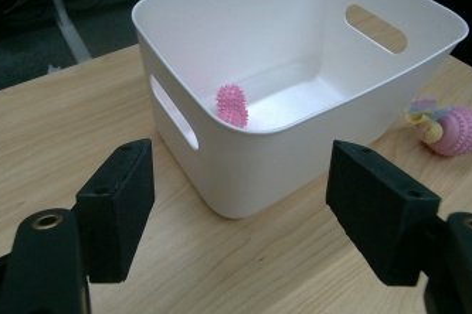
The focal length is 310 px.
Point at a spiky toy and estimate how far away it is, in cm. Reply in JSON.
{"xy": [231, 106], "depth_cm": 32.6}
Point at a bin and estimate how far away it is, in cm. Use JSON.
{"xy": [265, 166], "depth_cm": 21.7}
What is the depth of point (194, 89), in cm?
37.2
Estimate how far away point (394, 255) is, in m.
0.070
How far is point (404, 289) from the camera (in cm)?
27.2
